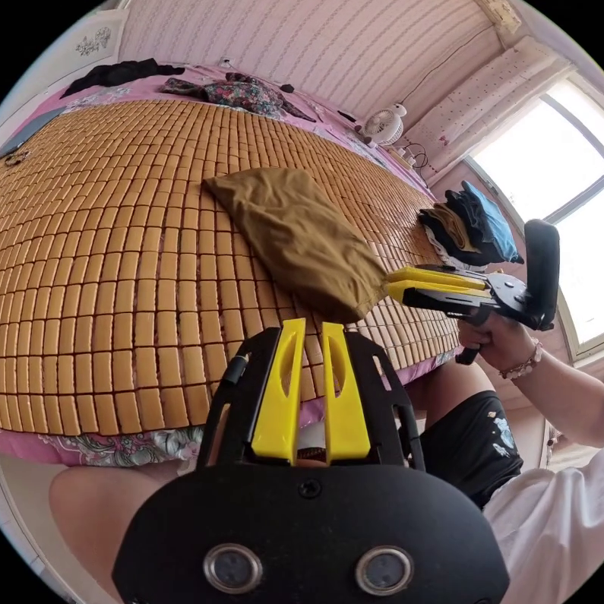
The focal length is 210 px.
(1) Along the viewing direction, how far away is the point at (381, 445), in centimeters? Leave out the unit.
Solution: 5.6
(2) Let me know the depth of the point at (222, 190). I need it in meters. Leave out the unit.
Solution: 0.305
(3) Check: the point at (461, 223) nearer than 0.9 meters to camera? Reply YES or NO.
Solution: YES
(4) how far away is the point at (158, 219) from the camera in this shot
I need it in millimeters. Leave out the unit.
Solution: 243
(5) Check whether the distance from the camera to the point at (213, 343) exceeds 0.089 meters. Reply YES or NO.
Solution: YES
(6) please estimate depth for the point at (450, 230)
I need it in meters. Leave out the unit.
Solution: 0.618
